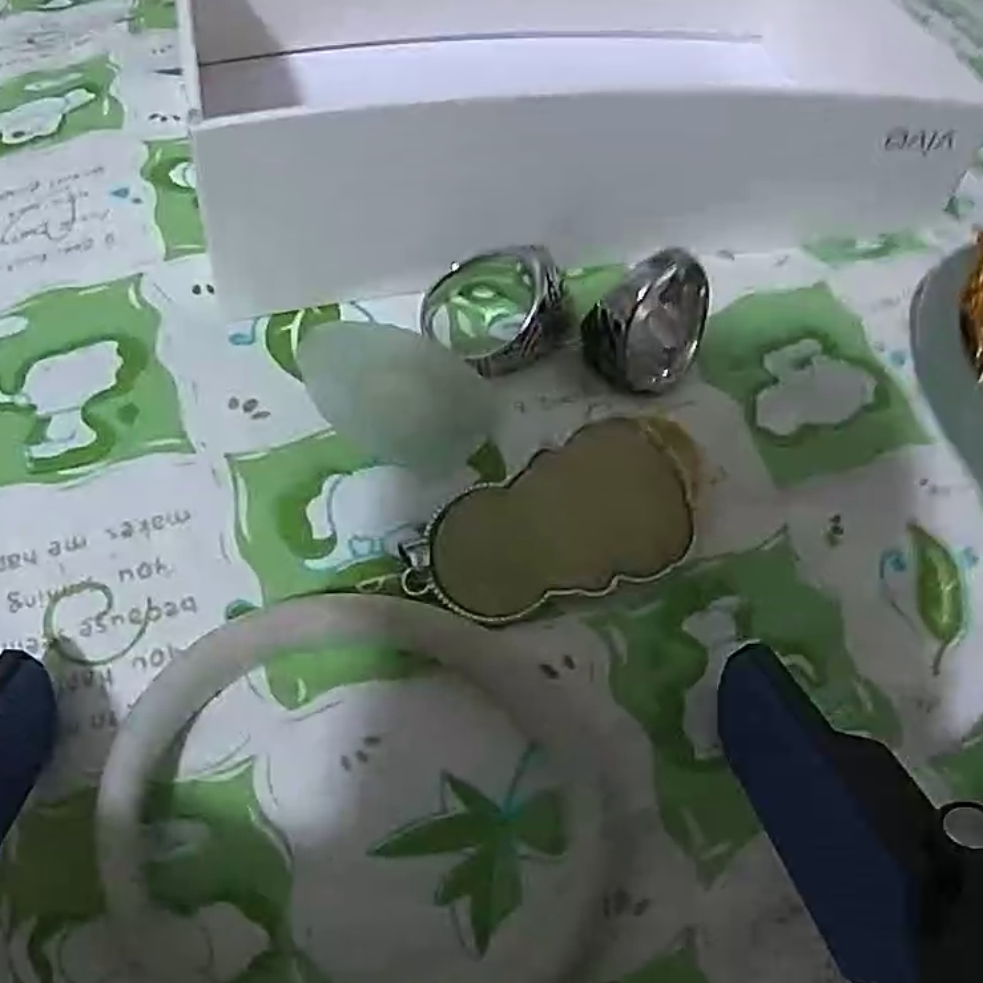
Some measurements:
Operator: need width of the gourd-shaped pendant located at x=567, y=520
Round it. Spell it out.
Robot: Two centimetres.
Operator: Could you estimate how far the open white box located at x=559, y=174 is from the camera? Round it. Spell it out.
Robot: Fourteen centimetres.
